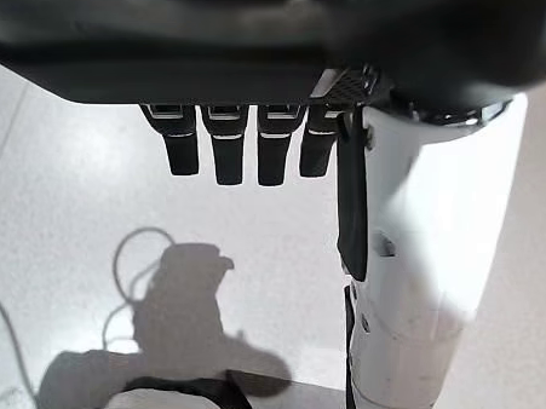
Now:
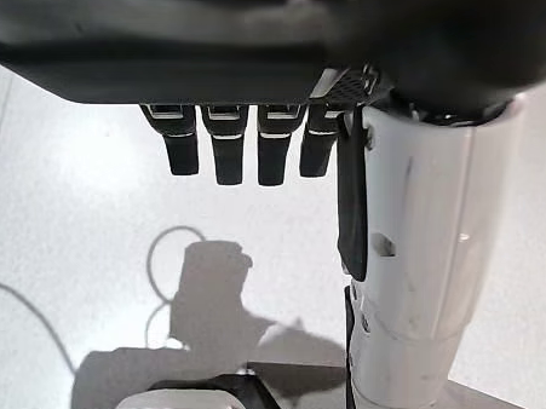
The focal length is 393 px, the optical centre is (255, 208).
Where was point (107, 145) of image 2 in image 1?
[119, 142]
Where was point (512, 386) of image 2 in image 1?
out of view
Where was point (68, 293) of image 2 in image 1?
[62, 279]
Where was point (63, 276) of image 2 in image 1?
[60, 262]
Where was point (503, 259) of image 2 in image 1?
[481, 301]
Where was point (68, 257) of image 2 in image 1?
[67, 244]
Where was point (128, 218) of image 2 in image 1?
[130, 214]
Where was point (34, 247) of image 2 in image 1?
[35, 230]
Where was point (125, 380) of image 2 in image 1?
[106, 371]
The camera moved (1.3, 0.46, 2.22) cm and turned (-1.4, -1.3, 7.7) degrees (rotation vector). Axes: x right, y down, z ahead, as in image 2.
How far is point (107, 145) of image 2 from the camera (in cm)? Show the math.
In image 1: (119, 142)
Lens distortion: small
With the camera's turn undone = (119, 142) rotated by (1.4, 1.3, -7.7) degrees = (120, 151)
Disparity in x = 120 - 107 = 13 px
Pixels from centre = 120 - 255 = -135 px
Depth = (focal length * move right - pixels from centre * move ahead) / disparity = (393 * 1.3 - (-135) * 2.22) / 13 = (510.9 - (-299.7)) / 13 = 810.6 / 13 = 62.4 cm
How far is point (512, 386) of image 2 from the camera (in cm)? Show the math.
In image 1: out of view, so can't triangulate
Estimated depth ≈ 59.4 cm
